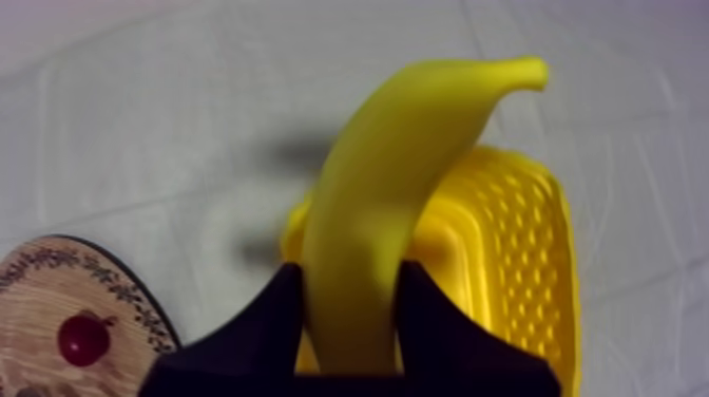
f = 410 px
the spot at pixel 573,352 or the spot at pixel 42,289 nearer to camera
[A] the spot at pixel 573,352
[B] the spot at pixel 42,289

A

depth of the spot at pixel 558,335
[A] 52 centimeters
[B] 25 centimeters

B

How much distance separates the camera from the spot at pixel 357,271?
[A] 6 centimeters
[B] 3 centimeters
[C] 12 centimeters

C

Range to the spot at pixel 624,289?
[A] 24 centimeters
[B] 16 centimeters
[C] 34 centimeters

C

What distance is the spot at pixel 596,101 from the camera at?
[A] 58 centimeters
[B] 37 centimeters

B

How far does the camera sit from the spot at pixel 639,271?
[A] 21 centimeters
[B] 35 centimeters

B

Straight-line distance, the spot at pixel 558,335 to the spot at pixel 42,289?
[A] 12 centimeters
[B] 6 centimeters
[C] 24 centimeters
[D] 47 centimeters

D

